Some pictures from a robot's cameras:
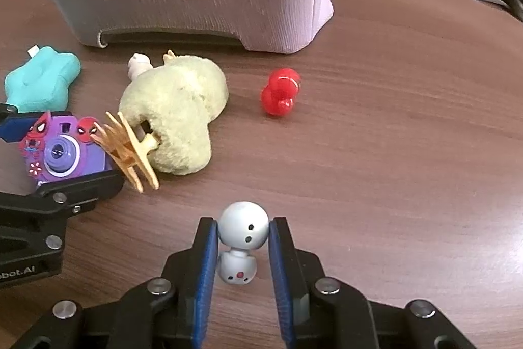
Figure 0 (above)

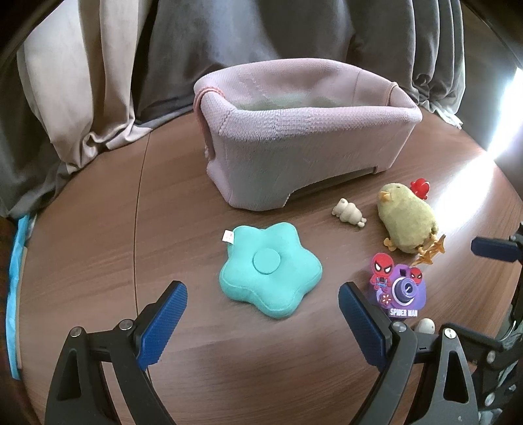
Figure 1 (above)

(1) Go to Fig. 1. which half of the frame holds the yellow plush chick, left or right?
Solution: right
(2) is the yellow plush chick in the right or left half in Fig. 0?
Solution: left
